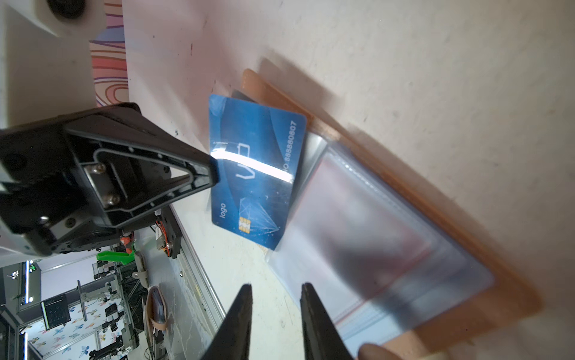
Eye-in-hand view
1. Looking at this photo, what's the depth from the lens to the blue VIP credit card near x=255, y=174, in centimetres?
11.7 cm.
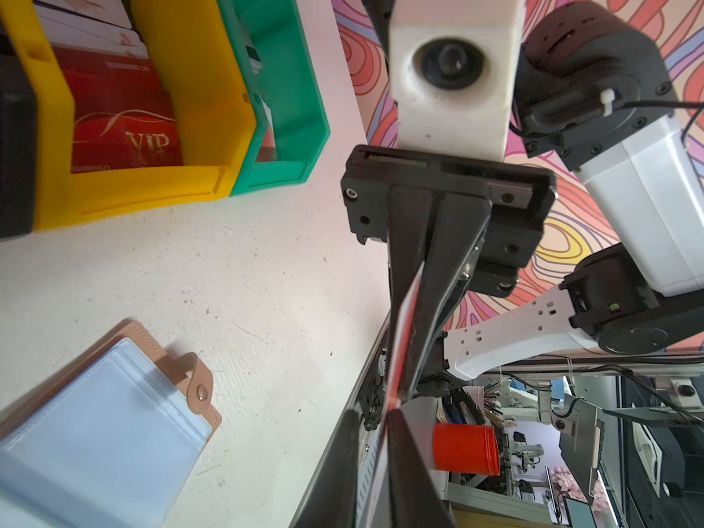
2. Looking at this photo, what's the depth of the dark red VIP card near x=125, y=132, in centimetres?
20.5 cm.
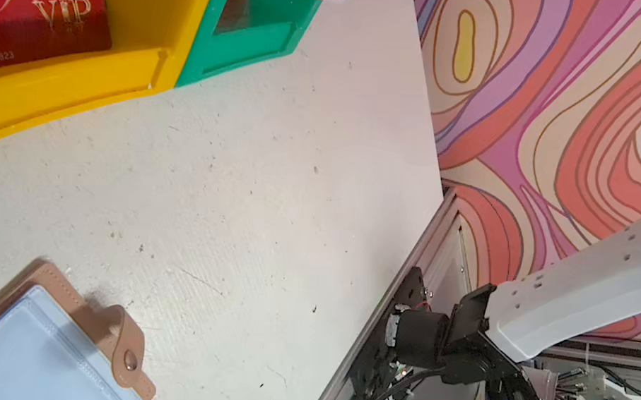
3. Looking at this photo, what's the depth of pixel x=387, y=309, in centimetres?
56.5 cm.
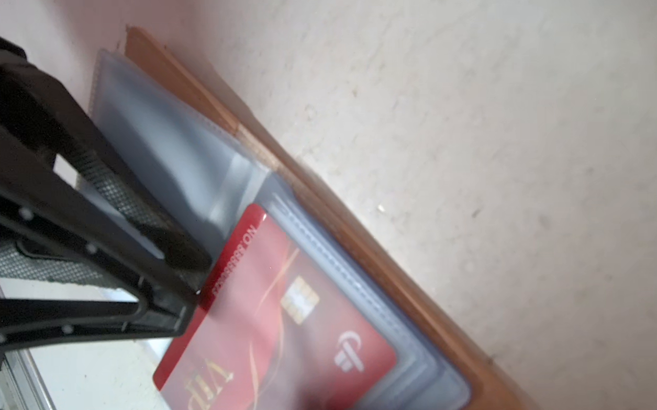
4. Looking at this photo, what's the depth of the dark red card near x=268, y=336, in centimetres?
9.9 cm.
